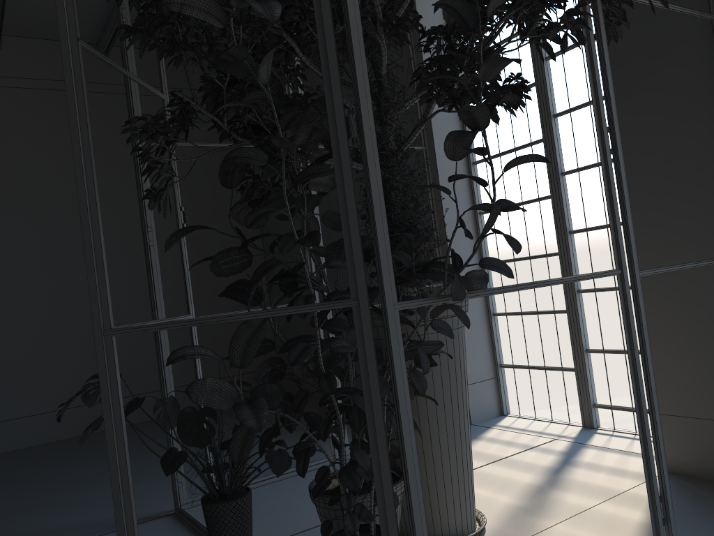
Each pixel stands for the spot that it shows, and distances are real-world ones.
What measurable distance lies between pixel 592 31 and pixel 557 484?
2318 millimetres

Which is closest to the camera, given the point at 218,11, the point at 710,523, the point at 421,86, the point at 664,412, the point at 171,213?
the point at 218,11

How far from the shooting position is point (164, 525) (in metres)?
3.52

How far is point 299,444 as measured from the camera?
2.22 metres

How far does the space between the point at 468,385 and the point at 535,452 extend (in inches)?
40.5

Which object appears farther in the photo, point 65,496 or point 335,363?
point 65,496

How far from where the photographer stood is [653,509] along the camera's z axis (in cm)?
232

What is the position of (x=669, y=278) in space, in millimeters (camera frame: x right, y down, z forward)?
(1631, 53, 3232)

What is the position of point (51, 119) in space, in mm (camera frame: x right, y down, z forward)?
(-3325, -1615, 6741)

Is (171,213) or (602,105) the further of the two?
(171,213)

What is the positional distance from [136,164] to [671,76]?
302 cm

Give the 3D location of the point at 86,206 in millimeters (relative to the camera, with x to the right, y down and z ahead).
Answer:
(-805, -184, 1841)

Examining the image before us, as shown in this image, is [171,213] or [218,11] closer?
[218,11]

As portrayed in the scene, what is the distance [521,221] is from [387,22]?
8.05 ft

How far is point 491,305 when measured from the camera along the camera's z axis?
511 cm

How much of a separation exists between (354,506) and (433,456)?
0.64 metres

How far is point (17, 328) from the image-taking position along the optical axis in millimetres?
6381

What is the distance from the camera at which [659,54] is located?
3.16m

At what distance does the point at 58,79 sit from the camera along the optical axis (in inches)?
268

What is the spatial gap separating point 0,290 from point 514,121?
5.29 m

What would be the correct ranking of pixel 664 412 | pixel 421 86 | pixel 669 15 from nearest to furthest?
pixel 421 86 → pixel 669 15 → pixel 664 412

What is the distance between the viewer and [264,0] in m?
1.49

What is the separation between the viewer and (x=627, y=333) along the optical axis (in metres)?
2.33
